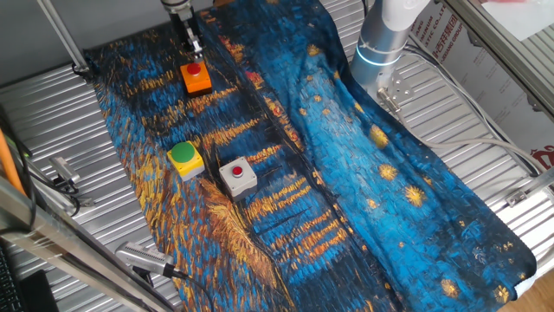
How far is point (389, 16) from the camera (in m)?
0.932
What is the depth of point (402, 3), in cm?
89.4
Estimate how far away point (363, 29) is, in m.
1.037
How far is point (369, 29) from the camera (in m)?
1.012
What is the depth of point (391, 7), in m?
0.900
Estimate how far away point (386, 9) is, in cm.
91.1
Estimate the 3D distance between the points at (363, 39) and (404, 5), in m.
0.169
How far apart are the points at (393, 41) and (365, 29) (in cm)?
7.7
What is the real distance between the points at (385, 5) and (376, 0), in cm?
4.5
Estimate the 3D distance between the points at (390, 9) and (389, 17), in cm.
3.1
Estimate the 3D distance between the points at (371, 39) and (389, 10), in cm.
11.7
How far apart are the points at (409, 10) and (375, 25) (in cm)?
9.3
